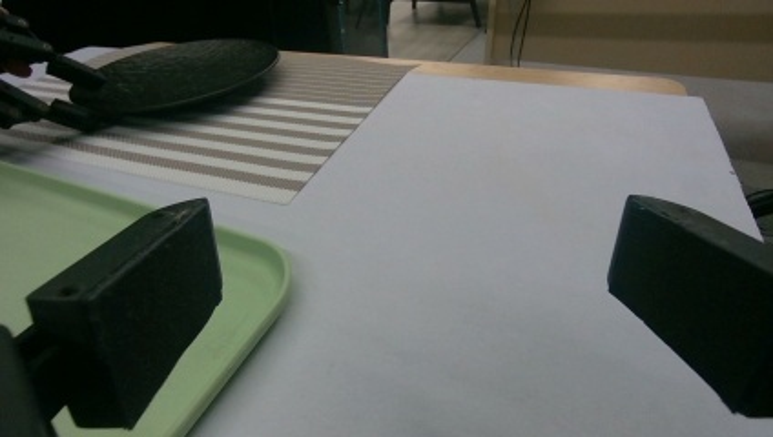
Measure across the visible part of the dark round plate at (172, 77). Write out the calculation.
True span ≈ 20.5 cm
Opposite edges: (72, 99), (278, 52)
Span in the image = sqrt((278 - 72)^2 + (99 - 52)^2) = 211 px
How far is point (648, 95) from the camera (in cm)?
35.0
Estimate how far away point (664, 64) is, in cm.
129.1
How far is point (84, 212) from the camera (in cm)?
26.1
